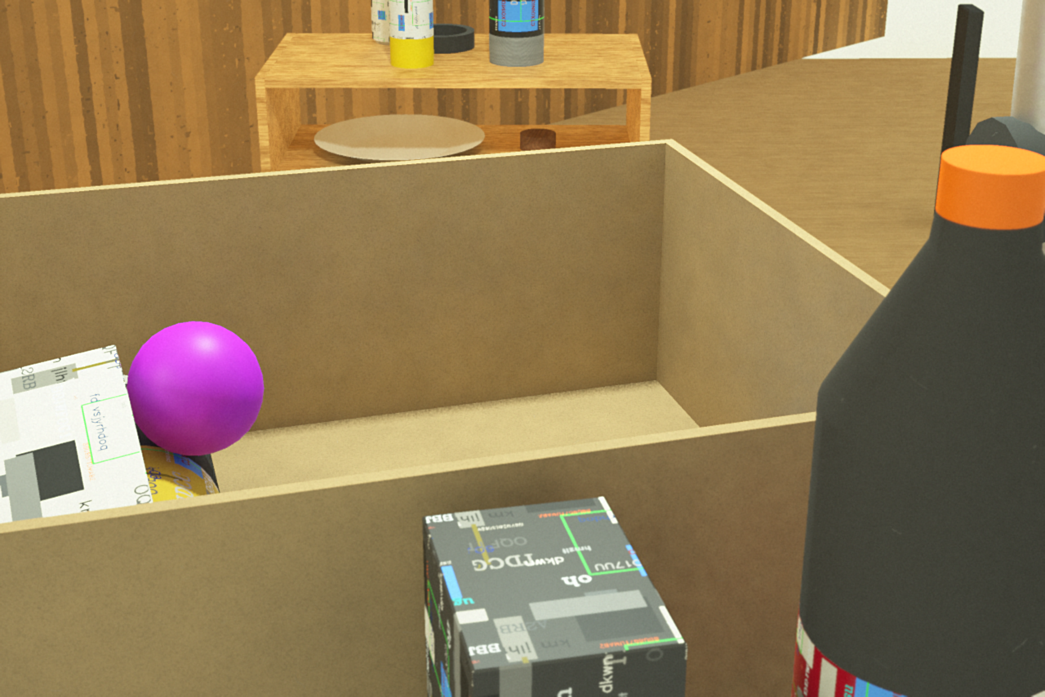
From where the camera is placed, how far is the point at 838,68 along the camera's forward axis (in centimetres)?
521.2

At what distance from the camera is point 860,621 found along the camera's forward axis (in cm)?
45.6

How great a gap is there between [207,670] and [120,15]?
10.179 feet

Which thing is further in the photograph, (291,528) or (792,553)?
(792,553)

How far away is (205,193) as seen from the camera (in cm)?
89.0

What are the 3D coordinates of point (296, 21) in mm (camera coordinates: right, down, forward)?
(-566, -819, 3774)

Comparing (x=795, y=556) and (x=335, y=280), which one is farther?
(x=335, y=280)

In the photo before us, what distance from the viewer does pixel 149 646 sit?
547 mm

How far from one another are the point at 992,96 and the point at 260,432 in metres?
4.330

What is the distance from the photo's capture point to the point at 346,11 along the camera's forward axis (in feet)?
12.713

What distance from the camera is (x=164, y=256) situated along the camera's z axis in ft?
2.946

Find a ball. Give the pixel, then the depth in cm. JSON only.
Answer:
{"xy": [195, 388], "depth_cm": 71.8}

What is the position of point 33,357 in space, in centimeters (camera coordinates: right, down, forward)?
(-29.1, 0.6, 89.9)

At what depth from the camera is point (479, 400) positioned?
99.7cm

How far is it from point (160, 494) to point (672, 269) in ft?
1.314

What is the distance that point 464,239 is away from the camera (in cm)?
95.0

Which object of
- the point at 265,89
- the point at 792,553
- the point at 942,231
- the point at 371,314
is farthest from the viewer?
the point at 265,89

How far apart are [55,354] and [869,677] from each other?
594 mm
